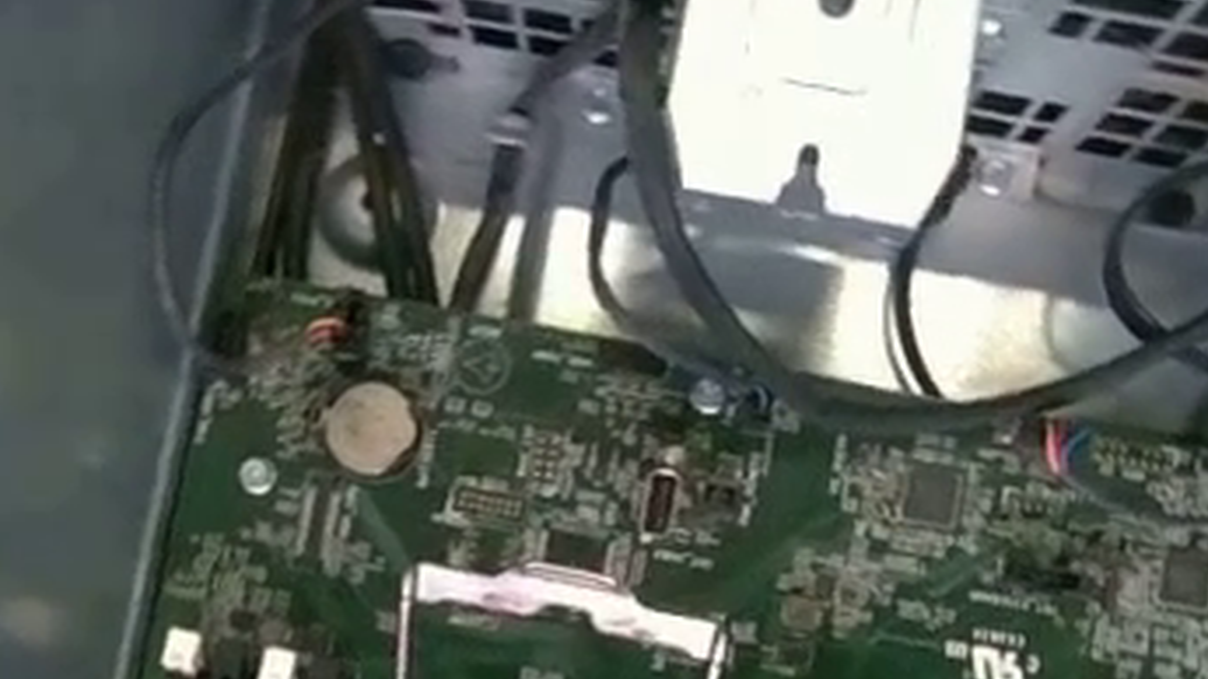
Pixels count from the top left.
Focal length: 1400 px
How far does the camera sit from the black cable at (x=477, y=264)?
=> 321 millimeters
